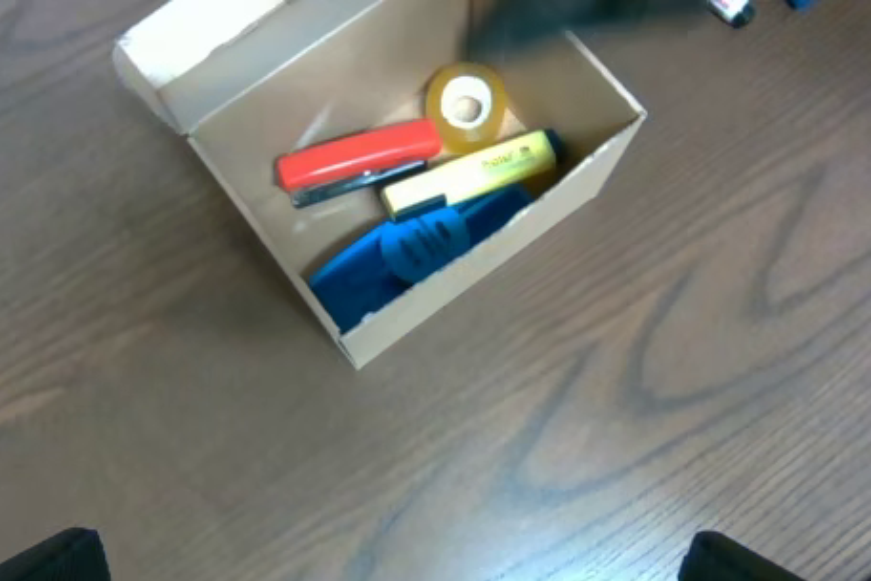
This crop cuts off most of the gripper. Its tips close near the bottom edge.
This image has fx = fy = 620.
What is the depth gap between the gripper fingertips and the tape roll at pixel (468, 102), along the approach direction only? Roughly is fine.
Approximately 36 cm

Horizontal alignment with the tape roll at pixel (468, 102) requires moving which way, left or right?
Right

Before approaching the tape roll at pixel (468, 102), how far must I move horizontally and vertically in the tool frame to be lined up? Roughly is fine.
Right: 5 cm; up: 4 cm

